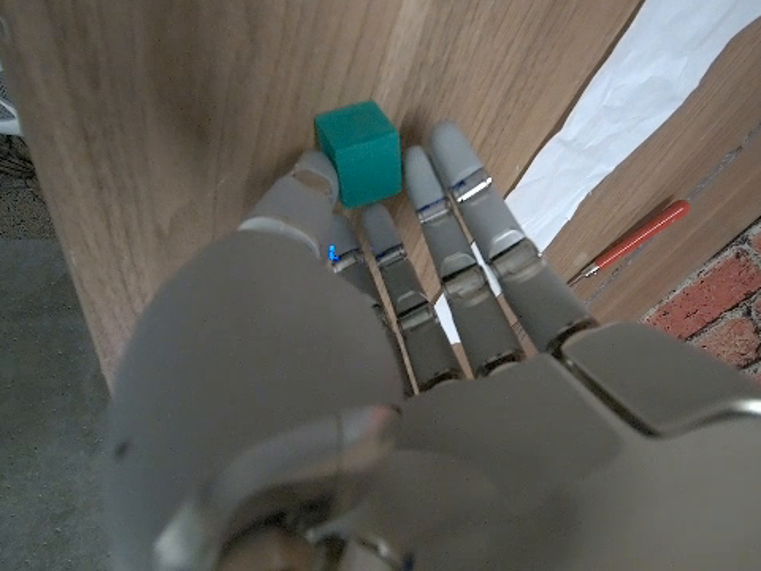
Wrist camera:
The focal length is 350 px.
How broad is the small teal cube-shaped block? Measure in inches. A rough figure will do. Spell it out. one inch
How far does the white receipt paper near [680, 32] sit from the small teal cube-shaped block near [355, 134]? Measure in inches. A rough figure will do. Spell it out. seven inches
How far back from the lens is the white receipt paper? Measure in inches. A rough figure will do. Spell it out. seven inches
